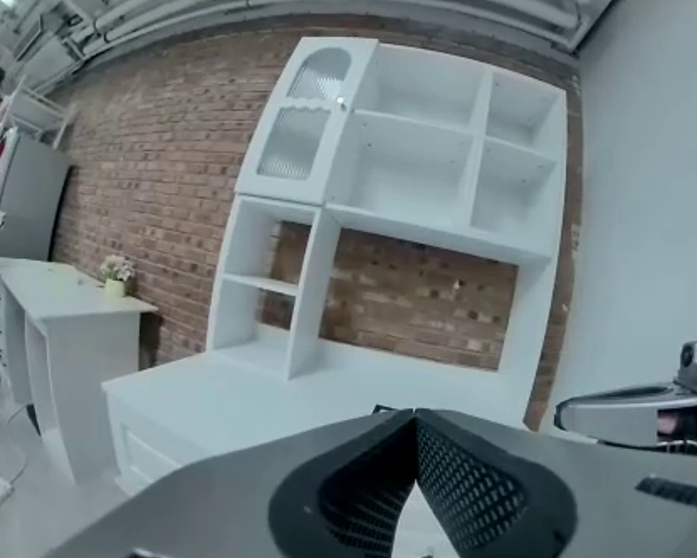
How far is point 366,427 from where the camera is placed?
9.0 centimetres

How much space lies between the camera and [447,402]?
0.70 metres

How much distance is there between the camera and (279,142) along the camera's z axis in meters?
0.79

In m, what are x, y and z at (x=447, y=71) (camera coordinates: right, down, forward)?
(0.324, -0.791, 0.754)

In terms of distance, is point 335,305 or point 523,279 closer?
point 523,279

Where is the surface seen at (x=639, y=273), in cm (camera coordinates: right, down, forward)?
(94.2, -2.6, 49.9)

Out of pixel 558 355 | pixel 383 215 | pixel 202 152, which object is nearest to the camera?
pixel 383 215

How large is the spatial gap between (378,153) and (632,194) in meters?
1.01

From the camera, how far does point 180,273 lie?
1.24 m

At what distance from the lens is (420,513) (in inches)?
12.02

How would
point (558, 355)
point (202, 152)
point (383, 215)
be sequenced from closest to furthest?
1. point (383, 215)
2. point (558, 355)
3. point (202, 152)

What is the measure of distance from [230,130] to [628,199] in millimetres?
1811

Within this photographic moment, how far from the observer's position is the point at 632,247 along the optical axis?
21.15 inches

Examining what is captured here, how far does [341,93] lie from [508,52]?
110.3cm

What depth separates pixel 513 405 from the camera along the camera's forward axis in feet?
2.18

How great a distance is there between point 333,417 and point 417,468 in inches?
21.34

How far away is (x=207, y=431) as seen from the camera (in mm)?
439

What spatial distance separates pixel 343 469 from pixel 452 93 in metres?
1.20

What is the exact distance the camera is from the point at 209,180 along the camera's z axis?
1.22 metres

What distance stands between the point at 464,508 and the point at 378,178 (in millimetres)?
1027

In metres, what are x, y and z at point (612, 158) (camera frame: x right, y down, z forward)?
(1.070, -0.539, 0.651)

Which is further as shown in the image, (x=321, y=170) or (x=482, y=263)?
(x=482, y=263)

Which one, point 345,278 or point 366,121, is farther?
point 345,278
